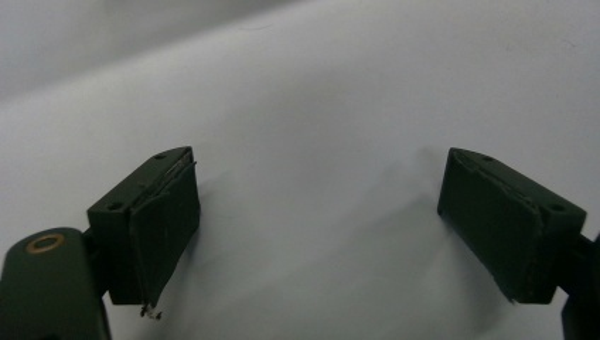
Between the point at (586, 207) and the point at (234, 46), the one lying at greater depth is the point at (234, 46).
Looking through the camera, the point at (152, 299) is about 7 cm away.
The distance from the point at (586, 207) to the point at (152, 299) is 14 cm.
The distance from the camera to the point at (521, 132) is 12 cm.
